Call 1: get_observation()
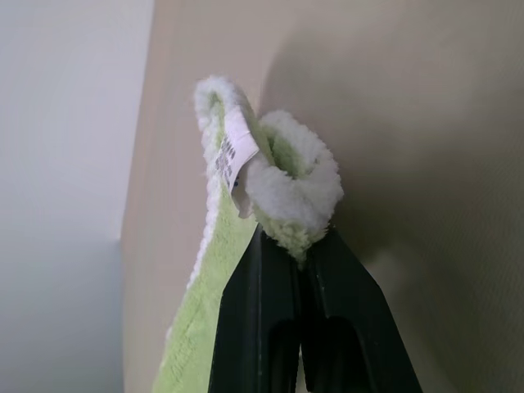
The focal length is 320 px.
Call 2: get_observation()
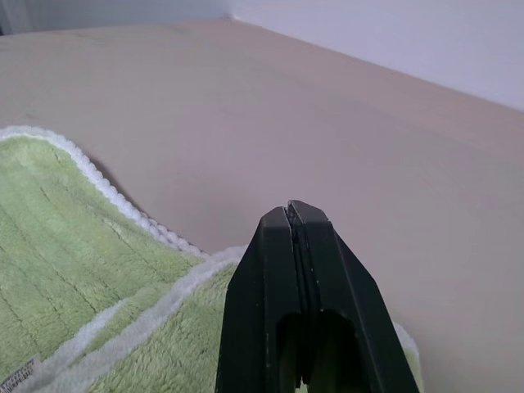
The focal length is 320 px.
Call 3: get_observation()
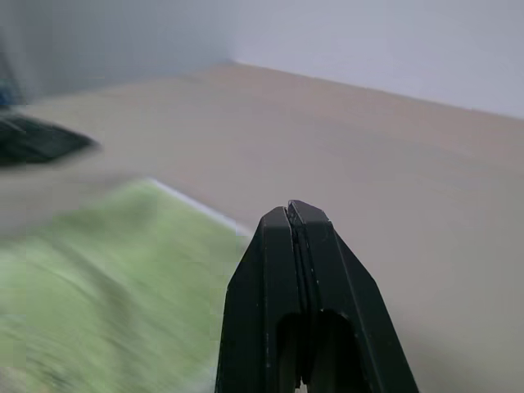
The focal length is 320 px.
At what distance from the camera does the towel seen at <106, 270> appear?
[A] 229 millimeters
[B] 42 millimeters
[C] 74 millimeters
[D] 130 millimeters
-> A
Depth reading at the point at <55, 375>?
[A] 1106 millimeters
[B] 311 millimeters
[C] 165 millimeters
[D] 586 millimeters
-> C
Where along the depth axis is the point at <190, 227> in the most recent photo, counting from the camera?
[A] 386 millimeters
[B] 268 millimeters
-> B
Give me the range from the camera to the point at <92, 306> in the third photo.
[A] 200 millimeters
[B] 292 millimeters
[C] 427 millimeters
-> A
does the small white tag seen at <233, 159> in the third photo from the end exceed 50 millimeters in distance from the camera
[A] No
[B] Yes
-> B
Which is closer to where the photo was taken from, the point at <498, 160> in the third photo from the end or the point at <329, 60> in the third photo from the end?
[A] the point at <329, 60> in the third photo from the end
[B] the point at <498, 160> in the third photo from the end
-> B
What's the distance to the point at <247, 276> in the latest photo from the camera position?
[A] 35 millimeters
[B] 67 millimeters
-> B
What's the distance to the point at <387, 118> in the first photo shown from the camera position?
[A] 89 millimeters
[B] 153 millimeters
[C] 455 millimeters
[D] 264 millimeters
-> A
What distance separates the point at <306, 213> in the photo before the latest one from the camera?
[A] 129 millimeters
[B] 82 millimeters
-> B
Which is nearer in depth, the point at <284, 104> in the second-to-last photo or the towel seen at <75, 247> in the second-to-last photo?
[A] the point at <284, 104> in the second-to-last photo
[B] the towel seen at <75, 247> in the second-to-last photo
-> B
